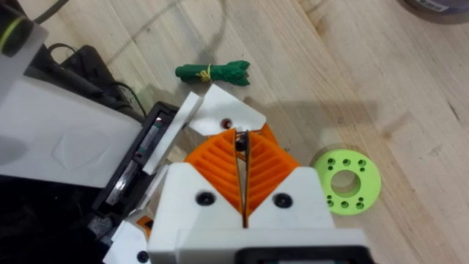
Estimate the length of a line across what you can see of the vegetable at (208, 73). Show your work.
Actual size ≈ 10.0 cm
Edges: (175, 73), (247, 73)
Size in pixels = 247 - 175 = 72 px
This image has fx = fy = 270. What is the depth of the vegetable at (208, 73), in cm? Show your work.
Distance = focal length * actual size / size in pixels = 270 * 10.0 / 72 = 37.5 cm
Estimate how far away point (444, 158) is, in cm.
34.3
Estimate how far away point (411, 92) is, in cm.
34.3
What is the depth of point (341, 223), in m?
0.370
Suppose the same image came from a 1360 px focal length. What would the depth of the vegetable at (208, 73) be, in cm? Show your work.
Distance = focal length * actual size / size in pixels = 1360 * 10.0 / 72 = 188.9 cm
